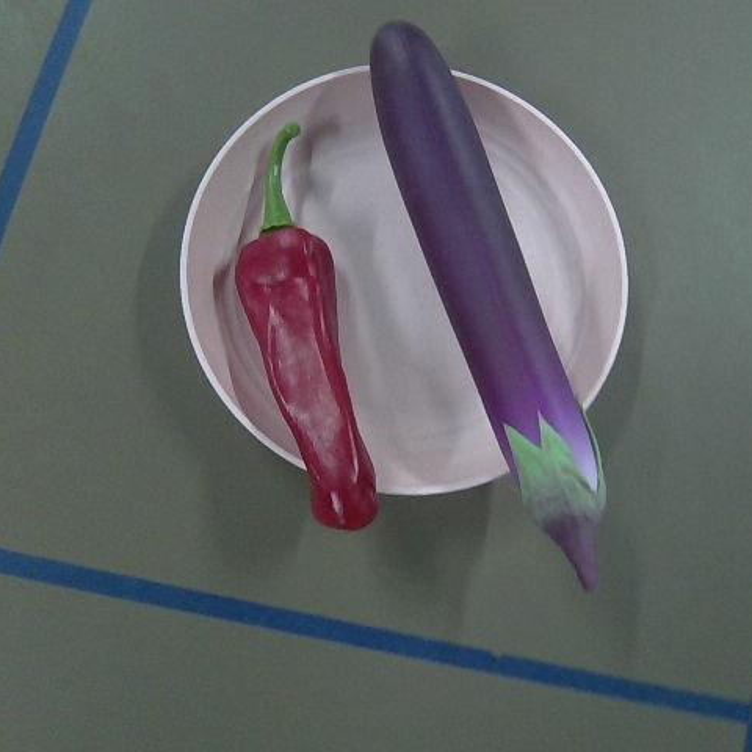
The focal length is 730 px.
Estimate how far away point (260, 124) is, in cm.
32.5
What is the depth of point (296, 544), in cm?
33.1
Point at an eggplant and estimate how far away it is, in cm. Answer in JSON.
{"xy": [480, 298], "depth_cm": 29.4}
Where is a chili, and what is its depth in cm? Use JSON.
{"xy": [304, 376], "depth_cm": 30.1}
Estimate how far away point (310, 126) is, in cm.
33.9
